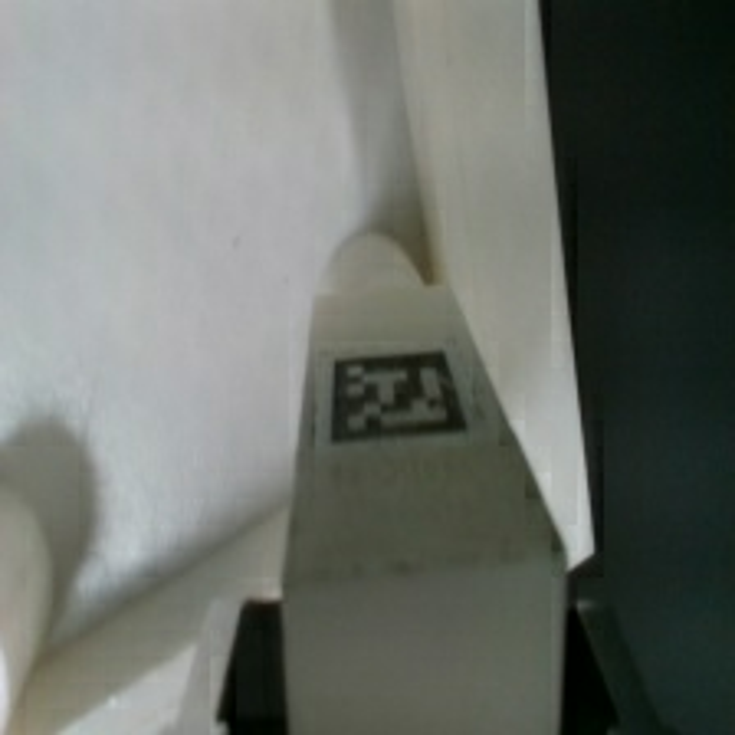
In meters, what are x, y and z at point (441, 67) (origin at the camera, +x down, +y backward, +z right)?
(-0.036, -0.112, 0.015)

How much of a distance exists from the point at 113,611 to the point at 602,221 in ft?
0.512

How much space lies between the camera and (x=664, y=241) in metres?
0.153

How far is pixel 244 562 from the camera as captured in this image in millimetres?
145

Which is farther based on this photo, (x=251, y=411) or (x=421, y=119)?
(x=251, y=411)

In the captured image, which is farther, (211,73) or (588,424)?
(588,424)

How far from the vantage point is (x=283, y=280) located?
0.466 feet

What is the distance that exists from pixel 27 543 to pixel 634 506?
180mm

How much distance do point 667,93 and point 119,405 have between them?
0.524 ft

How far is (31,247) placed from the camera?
5.27 inches

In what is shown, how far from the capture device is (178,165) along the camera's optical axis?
0.441 ft

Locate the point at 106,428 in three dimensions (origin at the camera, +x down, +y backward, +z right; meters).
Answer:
(0.010, -0.144, -0.074)

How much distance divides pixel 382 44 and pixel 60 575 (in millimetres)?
124

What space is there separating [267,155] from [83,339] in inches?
2.23

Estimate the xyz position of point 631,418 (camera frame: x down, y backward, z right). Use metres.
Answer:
(0.010, -0.161, 0.080)

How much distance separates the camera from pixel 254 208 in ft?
0.453

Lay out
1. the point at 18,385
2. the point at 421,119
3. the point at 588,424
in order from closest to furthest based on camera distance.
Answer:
the point at 421,119, the point at 18,385, the point at 588,424

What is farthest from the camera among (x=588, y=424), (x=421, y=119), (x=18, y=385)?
(x=588, y=424)

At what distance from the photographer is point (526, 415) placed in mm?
128

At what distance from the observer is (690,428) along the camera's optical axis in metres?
0.165

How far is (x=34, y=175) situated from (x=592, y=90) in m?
0.147

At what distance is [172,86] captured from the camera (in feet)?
0.430

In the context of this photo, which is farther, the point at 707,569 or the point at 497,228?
the point at 707,569
